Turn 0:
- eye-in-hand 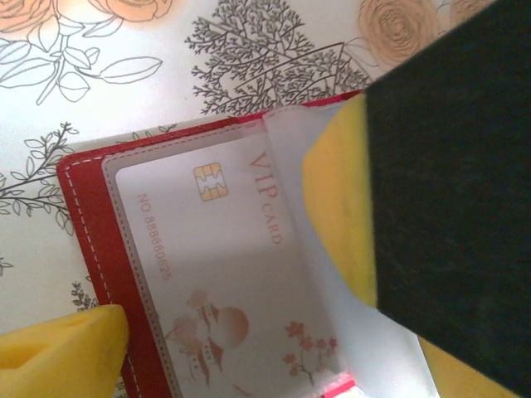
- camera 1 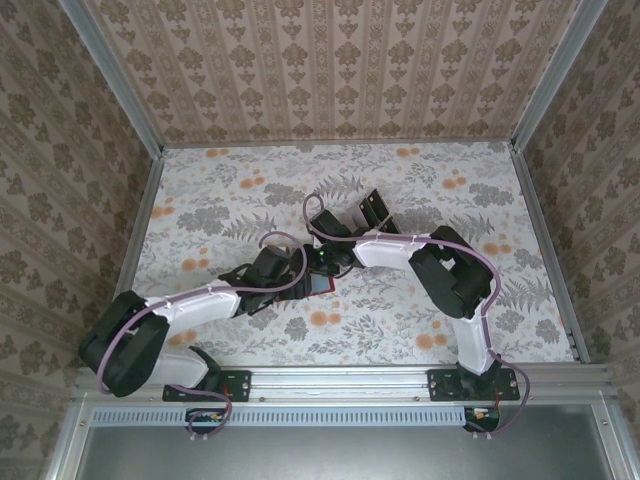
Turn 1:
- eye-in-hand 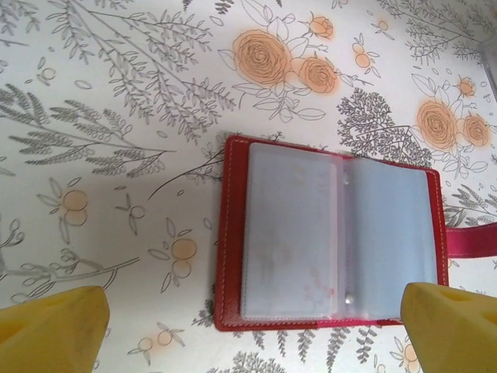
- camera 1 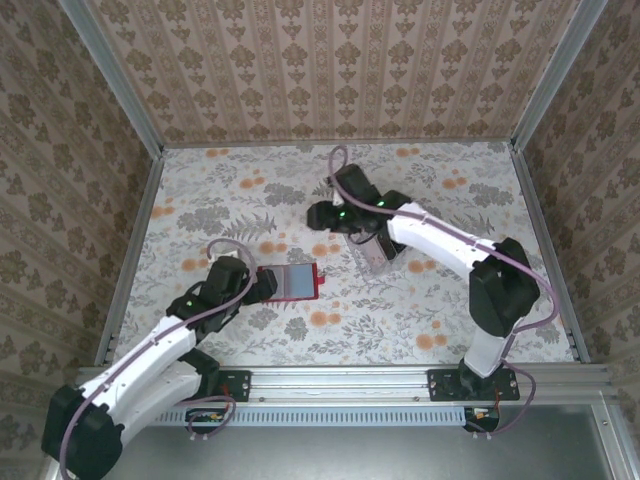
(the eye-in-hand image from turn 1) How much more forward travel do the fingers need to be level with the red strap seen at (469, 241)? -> 0.098 metres.
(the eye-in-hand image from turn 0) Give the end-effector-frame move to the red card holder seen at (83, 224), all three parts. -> 0.058 metres left / 0.023 metres up / 0.014 metres forward.
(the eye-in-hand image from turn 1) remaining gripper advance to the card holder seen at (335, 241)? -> 0.077 metres.
